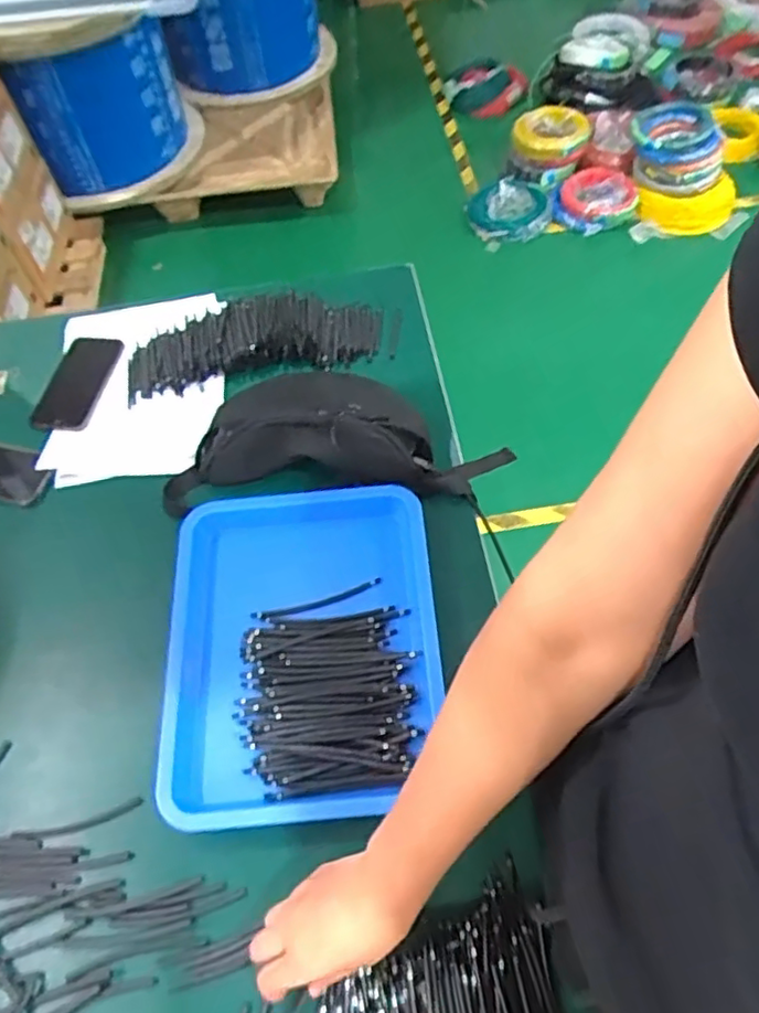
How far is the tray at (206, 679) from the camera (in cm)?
67.1
